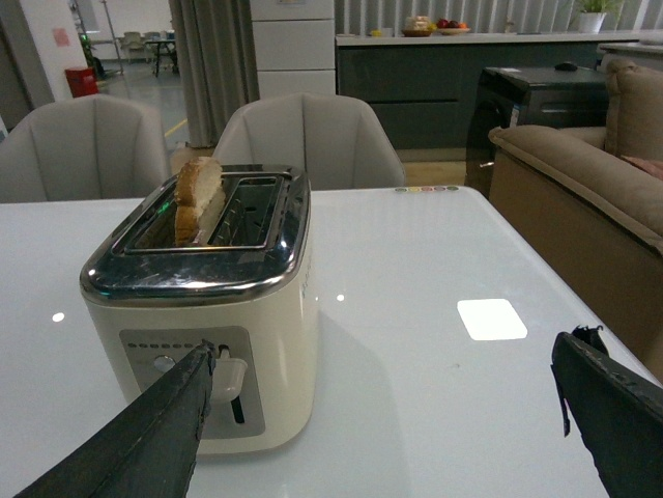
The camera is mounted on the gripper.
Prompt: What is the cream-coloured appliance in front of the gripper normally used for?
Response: It is used for toasting slices of bread.

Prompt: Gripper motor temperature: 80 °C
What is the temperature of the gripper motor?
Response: 80 °C

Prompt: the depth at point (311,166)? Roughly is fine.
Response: 106 cm.

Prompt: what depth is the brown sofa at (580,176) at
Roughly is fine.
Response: 120 cm.

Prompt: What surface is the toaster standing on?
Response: A glossy white table

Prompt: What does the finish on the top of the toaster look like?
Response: It is a shiny, mirror-like metal finish.

